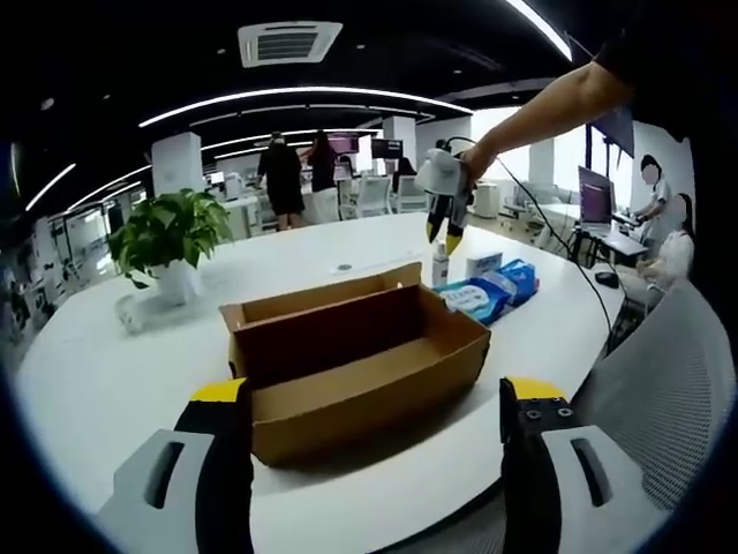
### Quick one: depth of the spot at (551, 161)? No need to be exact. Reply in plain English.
The spot at (551, 161) sits about 364 cm away.

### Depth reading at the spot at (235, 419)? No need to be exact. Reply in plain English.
It's roughly 7 cm from the lens.

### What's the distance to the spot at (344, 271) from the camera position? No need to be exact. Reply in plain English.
65 cm or so.

